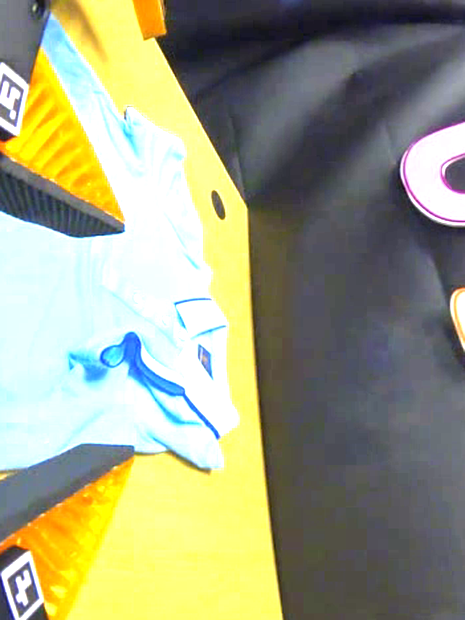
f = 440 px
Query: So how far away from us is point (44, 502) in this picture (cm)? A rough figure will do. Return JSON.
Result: {"answer_cm": 9}
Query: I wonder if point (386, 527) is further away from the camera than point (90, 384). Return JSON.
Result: {"answer": true}
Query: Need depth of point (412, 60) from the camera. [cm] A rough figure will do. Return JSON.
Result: {"answer_cm": 74}
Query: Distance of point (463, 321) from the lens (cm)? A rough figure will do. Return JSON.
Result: {"answer_cm": 50}
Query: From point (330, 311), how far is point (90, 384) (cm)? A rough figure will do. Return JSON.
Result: {"answer_cm": 44}
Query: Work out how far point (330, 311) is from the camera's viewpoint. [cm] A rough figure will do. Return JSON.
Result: {"answer_cm": 62}
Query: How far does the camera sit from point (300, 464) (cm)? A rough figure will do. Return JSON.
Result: {"answer_cm": 55}
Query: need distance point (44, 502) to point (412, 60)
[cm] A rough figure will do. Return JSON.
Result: {"answer_cm": 102}
